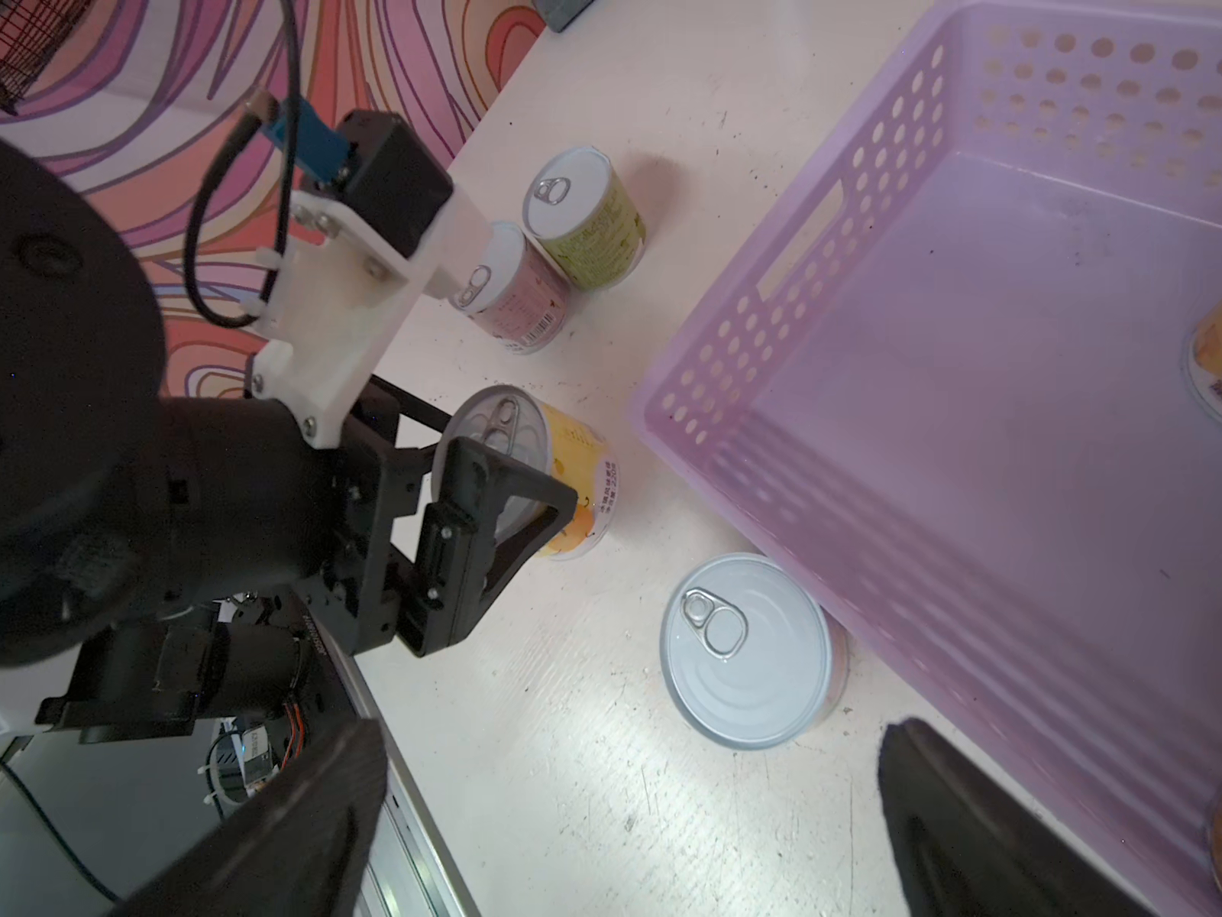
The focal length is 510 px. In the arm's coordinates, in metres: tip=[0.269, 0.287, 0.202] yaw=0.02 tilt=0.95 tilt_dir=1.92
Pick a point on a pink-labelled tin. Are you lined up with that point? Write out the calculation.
Pink-labelled tin: pixel (746, 650)
Going straight down, the gripper lands at: (780, 724)
Gap right in the image ≈ -0.012 m
Gap up in the image ≈ 0.026 m
Image right, in the arm's axes = (cos(yaw), sin(yaw)) = (cos(0.02), sin(0.02)) = (1.000, 0.020)
Image up, in the arm's axes = (-sin(yaw), cos(yaw)) = (-0.020, 1.000)
Move = gap right × image right + gap up × image up = -0.012 × (1.000, 0.020) + 0.026 × (-0.020, 1.000) = (-0.013, 0.026) m
Target = tip + move = (0.269, 0.287) + (-0.013, 0.026) = (0.256, 0.313) m
Distance to move = √((-0.013)² + 0.026²) = 0.029 m
Lined up (within 0.02 m)? 0.029 ≥ 0.02, so no
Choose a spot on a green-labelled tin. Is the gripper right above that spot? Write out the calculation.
Green-labelled tin: pixel (591, 215)
Going straight down, the gripper lands at: (780, 724)
Gap right in the image ≈ -0.100 m
Gap up in the image ≈ 0.295 m
Image right, in the arm's axes = (cos(yaw), sin(yaw)) = (cos(0.02), sin(0.02)) = (1.000, 0.020)
Image up, in the arm's axes = (-sin(yaw), cos(yaw)) = (-0.020, 1.000)
Move = gap right × image right + gap up × image up = -0.100 × (1.000, 0.020) + 0.295 × (-0.020, 1.000) = (-0.106, 0.293) m
Target = tip + move = (0.269, 0.287) + (-0.106, 0.293) = (0.163, 0.580) m
Distance to move = √((-0.106)² + 0.293²) = 0.312 m
Lined up (within 0.02 m)? 0.312 ≥ 0.02, so no
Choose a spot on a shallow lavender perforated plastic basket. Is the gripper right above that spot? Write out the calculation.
Shallow lavender perforated plastic basket: pixel (732, 318)
Going straight down, the gripper lands at: (780, 724)
Gap right in the image ≈ -0.004 m
Gap up in the image ≈ 0.178 m
Image right, in the arm's axes = (cos(yaw), sin(yaw)) = (cos(0.02), sin(0.02)) = (1.000, 0.020)
Image up, in the arm's axes = (-sin(yaw), cos(yaw)) = (-0.020, 1.000)
Move = gap right × image right + gap up × image up = -0.004 × (1.000, 0.020) + 0.178 × (-0.020, 1.000) = (-0.008, 0.178) m
Target = tip + move = (0.269, 0.287) + (-0.008, 0.178) = (0.261, 0.465) m
Distance to move = √((-0.008)² + 0.178²) = 0.178 m
Lined up (within 0.02 m)? 0.178 ≥ 0.02, so no
